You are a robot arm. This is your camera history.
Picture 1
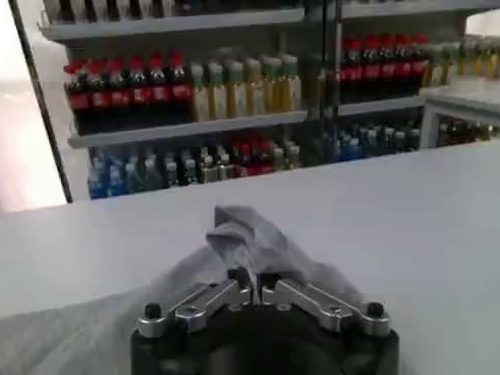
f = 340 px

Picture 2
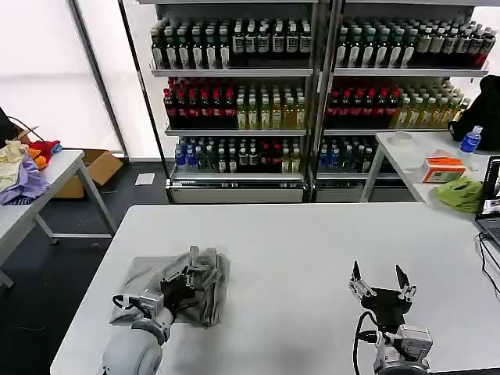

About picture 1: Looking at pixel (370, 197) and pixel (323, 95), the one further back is pixel (323, 95).
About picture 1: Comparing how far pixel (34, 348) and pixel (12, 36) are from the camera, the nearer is pixel (34, 348).
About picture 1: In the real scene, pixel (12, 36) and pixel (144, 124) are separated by 0.97 m, point to point.
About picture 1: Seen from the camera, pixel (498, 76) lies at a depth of 1.52 m.
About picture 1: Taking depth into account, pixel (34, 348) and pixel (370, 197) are 0.40 m apart.
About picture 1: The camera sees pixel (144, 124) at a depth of 1.22 m.
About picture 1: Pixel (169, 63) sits 1.20 m from the camera.
